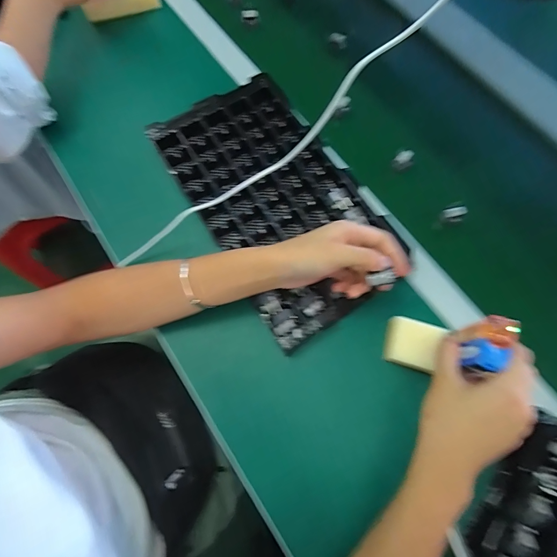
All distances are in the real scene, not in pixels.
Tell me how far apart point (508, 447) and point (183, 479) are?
356 millimetres

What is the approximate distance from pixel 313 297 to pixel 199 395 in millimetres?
175

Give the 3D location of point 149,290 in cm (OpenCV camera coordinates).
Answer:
(-13.4, 1.2, 35.1)

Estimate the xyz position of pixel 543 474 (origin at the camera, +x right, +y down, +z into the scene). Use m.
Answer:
(0.269, 0.198, 0.340)

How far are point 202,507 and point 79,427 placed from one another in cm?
18.5

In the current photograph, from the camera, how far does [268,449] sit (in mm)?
372

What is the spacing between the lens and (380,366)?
0.39 meters

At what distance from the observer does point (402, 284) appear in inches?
16.27

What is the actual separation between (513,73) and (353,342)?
1.650ft

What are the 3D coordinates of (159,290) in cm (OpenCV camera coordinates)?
(-12.4, 1.3, 35.0)

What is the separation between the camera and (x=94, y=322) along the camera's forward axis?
36.3 cm

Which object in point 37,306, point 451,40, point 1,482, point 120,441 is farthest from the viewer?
point 451,40

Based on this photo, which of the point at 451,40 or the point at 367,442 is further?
the point at 451,40

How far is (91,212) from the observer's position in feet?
2.12

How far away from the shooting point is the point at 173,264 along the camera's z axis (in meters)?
0.36

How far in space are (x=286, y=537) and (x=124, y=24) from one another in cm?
76.8

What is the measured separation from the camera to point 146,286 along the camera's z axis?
0.35m

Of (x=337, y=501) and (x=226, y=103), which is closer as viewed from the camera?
(x=337, y=501)

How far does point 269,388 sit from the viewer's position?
39.3 cm

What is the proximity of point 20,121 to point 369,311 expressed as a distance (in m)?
0.51

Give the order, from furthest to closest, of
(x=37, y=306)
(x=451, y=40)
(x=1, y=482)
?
1. (x=451, y=40)
2. (x=37, y=306)
3. (x=1, y=482)

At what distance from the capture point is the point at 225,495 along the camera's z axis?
468 millimetres

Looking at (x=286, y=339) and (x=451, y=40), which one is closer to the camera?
(x=286, y=339)
